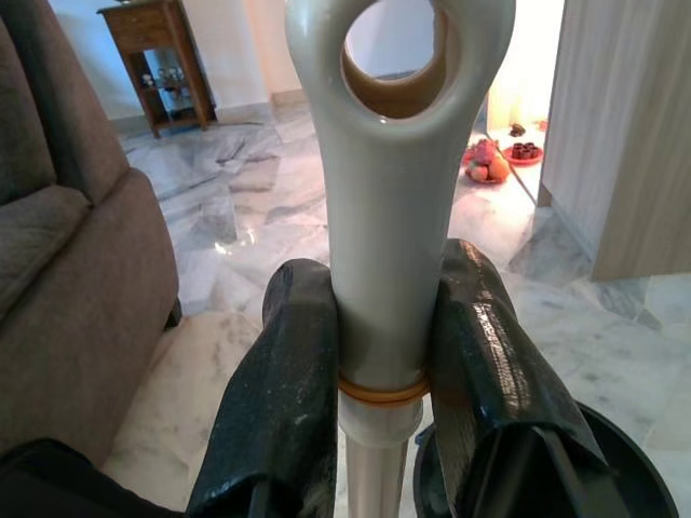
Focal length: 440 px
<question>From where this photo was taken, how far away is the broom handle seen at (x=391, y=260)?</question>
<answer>~0.071 m</answer>
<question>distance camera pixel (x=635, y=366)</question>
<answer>~0.909 m</answer>
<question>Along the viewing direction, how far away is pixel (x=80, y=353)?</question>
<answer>~0.797 m</answer>
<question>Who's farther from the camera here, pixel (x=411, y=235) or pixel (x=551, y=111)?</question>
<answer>pixel (x=551, y=111)</answer>
